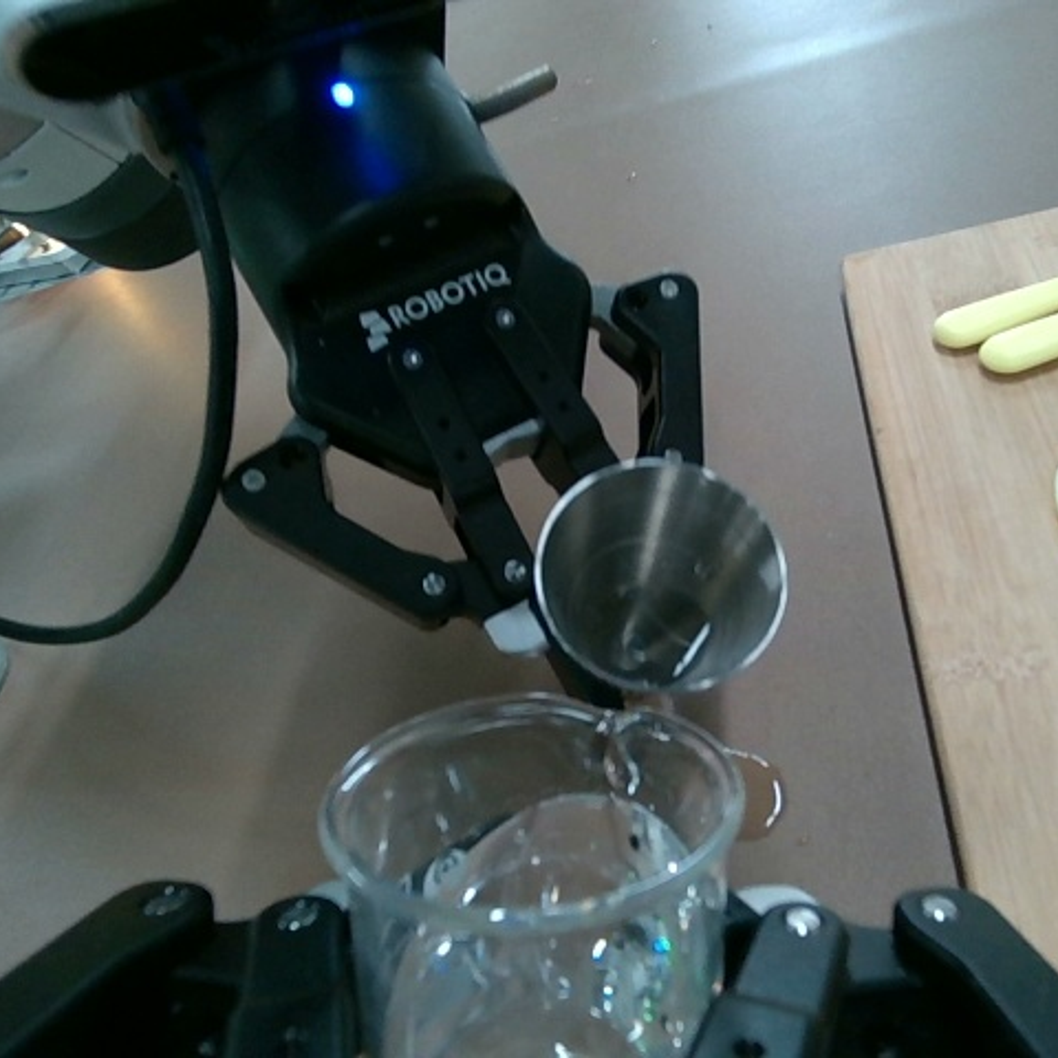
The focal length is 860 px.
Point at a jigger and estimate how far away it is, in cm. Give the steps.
Pixel: (657, 580)
Opposite edges: (555, 509), (766, 650)
Size in the image = sqrt((766 - 555)**2 + (650 - 509)**2) = 254 px
True size ~ 5.1 cm
Depth = focal length * true size / size in the image = 860 * 5.1 / 254 = 17.3 cm
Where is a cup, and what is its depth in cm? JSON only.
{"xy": [527, 884], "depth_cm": 13.3}
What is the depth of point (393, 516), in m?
0.42
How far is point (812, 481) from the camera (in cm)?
35.1
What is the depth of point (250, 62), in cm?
18.7
